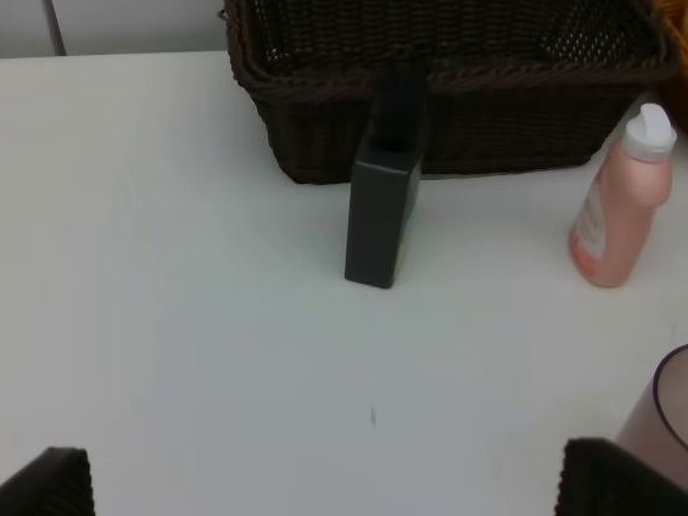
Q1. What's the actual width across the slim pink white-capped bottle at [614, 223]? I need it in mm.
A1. 42 mm

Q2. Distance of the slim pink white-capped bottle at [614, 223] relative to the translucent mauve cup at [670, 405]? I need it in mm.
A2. 143 mm

